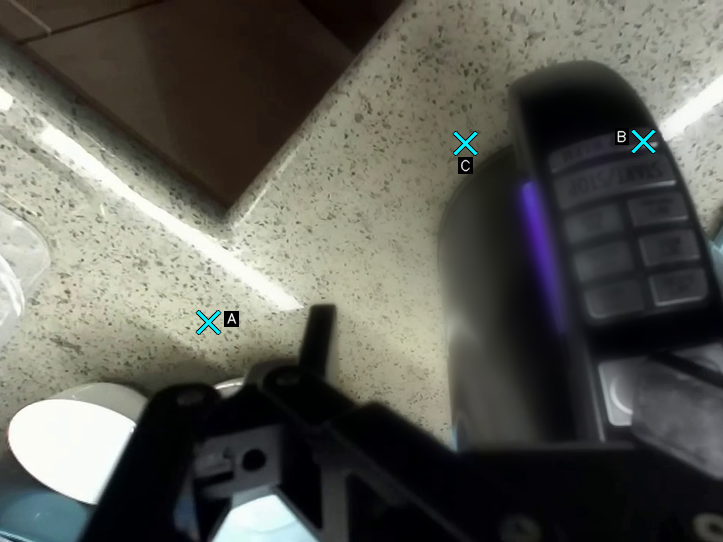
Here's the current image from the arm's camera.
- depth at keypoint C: 33.9 cm
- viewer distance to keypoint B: 14.6 cm
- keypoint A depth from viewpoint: 44.1 cm
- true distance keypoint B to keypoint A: 36.2 cm
